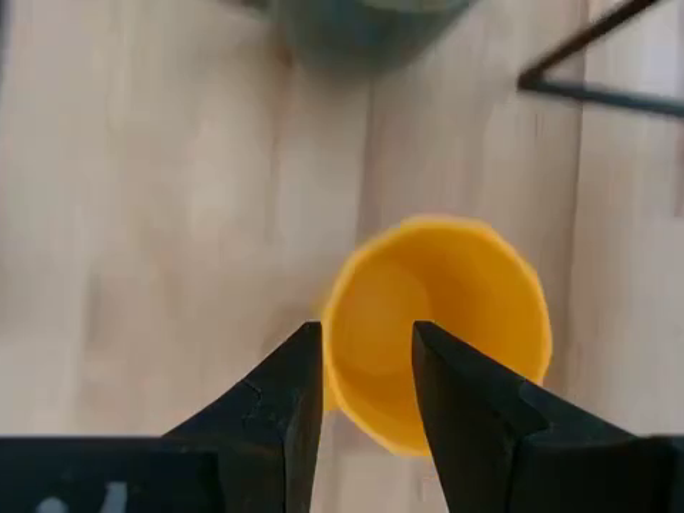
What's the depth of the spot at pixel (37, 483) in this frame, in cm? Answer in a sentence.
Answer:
The camera is separated from the spot at pixel (37, 483) by 3.5 centimeters.
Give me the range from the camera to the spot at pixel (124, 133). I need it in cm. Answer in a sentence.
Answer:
From where the picture was taken, the spot at pixel (124, 133) is about 24.4 centimeters away.
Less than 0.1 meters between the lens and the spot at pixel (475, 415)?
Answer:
Yes.
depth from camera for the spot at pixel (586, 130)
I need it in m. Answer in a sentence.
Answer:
In this image, the depth of the spot at pixel (586, 130) is roughly 0.297 meters.
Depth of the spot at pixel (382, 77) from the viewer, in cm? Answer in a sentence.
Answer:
Measured from the camera, the spot at pixel (382, 77) is 27.2 centimeters away.
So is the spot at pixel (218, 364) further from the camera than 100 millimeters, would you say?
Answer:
Yes.
